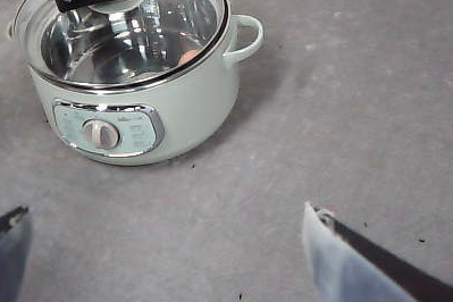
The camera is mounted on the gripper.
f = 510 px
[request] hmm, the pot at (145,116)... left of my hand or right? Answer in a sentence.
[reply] In the photo, the pot at (145,116) is found to the left of the gripper.
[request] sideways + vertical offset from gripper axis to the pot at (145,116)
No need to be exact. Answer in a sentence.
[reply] To center the pot at (145,116) on the tool axis, the gripper moves 1in to the left and 4in down.
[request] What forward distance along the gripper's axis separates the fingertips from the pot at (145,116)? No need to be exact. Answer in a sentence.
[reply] Along the gripper's pointing direction, the pot at (145,116) lies ahead of the fingertips by 15in.
